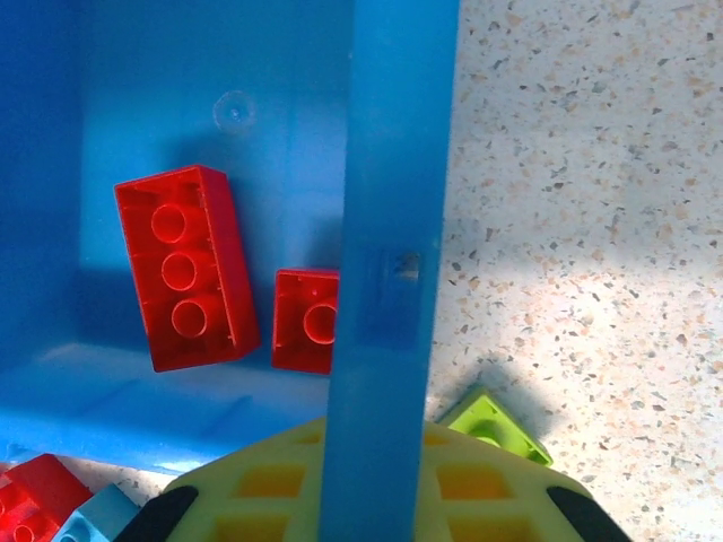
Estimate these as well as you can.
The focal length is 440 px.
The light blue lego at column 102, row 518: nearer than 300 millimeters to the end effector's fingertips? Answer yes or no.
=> yes
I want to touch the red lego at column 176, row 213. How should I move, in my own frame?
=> 65 millimeters to the left, 25 millimeters up, 75 millimeters forward
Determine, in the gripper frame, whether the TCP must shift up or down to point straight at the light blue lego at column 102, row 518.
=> down
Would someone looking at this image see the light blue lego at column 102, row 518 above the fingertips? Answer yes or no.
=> no
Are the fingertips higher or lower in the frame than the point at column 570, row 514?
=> higher
